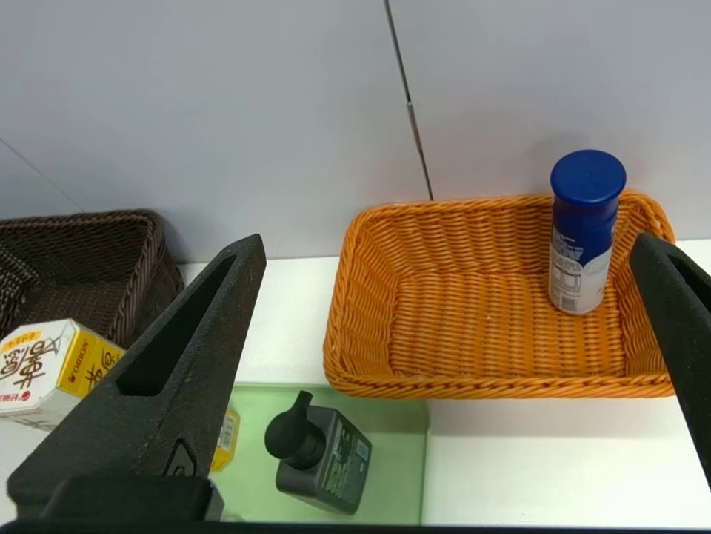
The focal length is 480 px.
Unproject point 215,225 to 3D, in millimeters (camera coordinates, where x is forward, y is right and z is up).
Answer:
(572, -160, 48)

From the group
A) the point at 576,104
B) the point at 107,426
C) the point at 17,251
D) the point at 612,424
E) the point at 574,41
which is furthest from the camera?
the point at 17,251

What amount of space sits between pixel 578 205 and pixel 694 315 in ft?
0.818

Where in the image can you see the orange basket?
(445, 371)

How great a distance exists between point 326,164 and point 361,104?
0.081 meters

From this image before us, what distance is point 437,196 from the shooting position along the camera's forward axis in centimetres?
47.4

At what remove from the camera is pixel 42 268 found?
66.6 cm

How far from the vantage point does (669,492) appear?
35.5 cm

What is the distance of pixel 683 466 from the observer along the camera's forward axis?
0.362 meters

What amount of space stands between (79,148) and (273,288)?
0.241 metres

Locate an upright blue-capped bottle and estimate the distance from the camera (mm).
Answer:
(581, 229), 331 mm

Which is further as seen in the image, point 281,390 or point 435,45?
point 281,390

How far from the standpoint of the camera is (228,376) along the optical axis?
98 millimetres

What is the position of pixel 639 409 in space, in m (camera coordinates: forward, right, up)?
(0.395, 0.248, -0.125)

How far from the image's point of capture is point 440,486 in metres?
0.409

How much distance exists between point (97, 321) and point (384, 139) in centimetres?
43.7

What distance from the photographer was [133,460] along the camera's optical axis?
6.5 cm

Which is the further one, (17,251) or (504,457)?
(17,251)

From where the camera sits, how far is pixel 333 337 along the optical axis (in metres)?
0.422
